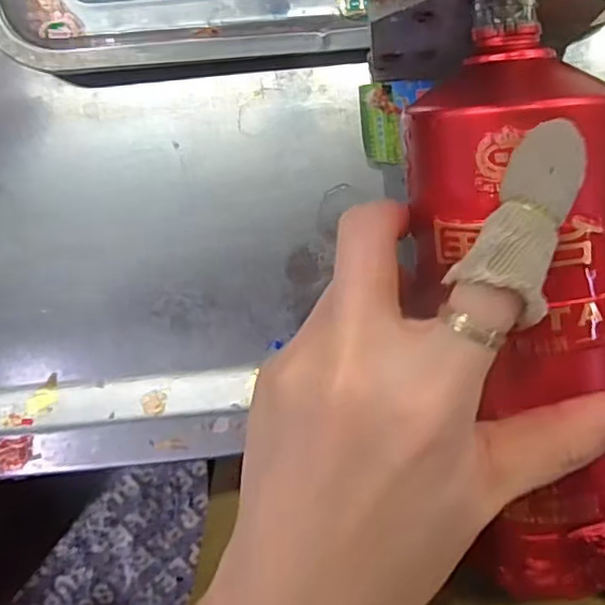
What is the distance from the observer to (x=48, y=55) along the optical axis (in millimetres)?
316

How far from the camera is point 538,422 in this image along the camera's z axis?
0.196 meters

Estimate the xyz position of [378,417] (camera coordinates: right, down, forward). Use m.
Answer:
(0.022, 0.029, 0.179)

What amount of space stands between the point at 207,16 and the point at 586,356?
0.252 meters

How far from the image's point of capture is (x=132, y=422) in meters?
0.357

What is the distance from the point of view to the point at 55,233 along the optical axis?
1.161 feet

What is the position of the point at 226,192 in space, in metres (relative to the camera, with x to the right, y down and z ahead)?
(-0.039, -0.061, 0.337)

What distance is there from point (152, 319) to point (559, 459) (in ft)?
0.748

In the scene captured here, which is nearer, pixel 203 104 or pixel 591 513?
pixel 591 513

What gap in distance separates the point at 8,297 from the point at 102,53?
0.139m

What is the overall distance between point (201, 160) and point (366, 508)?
21.3cm

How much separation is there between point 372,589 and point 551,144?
137 millimetres

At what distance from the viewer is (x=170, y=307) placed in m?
0.350

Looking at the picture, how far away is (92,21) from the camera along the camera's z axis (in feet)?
1.070

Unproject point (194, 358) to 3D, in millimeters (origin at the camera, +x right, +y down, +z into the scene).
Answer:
(-54, 25, 353)

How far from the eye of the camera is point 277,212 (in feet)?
1.102

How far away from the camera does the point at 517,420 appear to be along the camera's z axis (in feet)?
0.657

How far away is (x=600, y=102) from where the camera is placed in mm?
191

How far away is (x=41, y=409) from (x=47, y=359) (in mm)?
25
